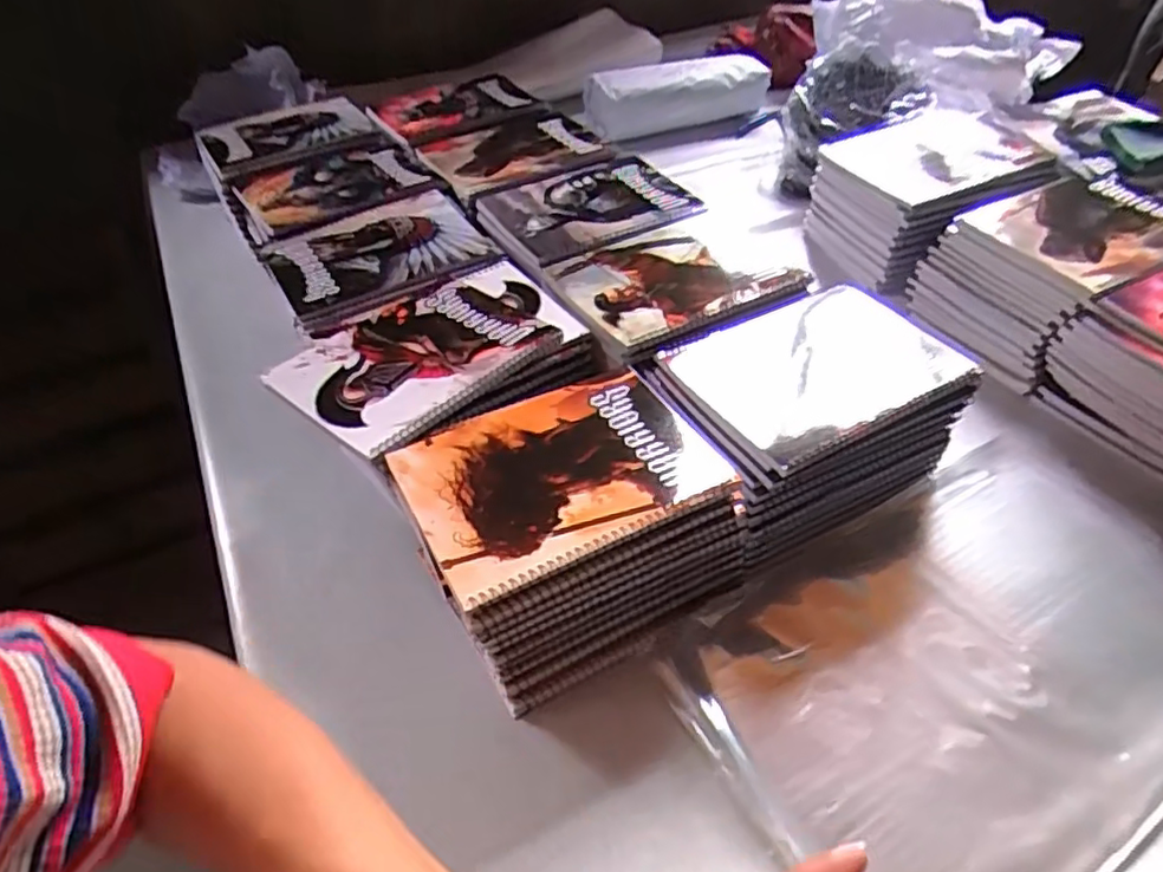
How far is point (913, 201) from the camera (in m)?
0.795
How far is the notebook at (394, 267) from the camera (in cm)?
73.0
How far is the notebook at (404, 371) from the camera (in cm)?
62.1
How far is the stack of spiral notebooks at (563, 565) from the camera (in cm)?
54.5
